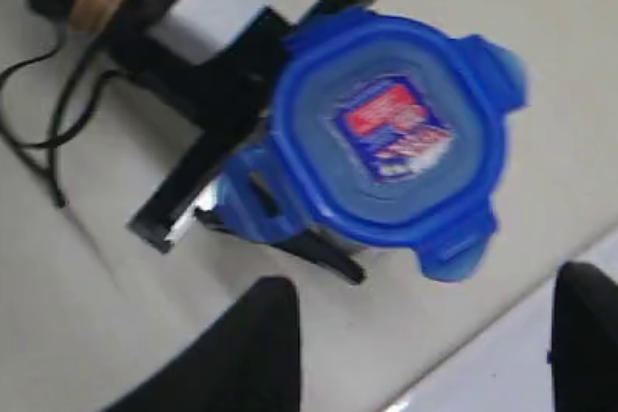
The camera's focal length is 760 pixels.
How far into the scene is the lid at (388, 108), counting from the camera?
The lid at (388, 108) sits 28.6 cm from the camera.
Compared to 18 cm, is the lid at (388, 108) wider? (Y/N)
N
